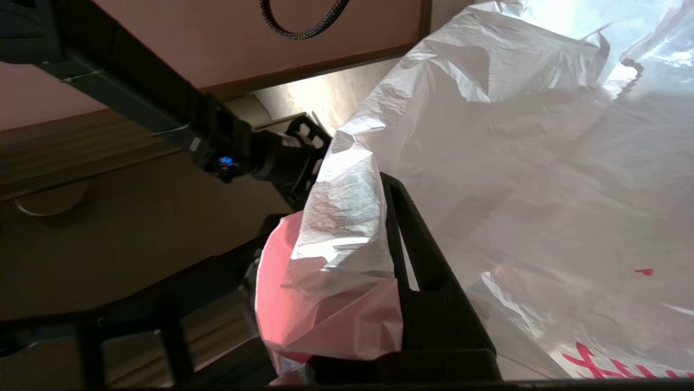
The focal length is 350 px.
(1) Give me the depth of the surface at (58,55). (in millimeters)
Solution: 328 millimeters
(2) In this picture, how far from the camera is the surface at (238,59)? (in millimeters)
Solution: 681 millimeters
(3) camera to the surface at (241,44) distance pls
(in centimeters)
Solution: 66.3 centimeters
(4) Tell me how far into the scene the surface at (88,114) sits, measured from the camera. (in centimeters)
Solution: 57.8 centimeters
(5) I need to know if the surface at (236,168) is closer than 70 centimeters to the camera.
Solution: Yes
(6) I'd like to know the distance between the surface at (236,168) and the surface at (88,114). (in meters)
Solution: 0.280 meters
